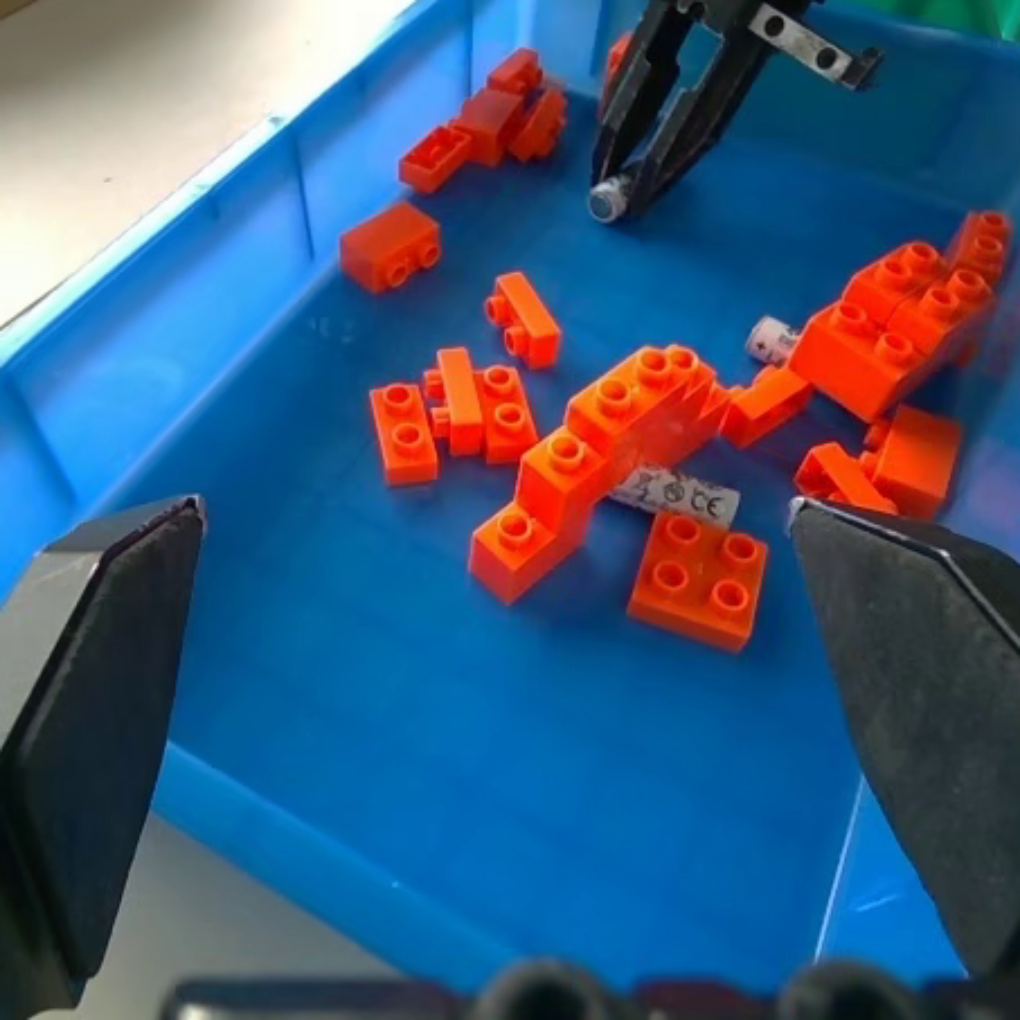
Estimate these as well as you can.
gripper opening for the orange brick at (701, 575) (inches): 1.2
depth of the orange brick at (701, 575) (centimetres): 22.7
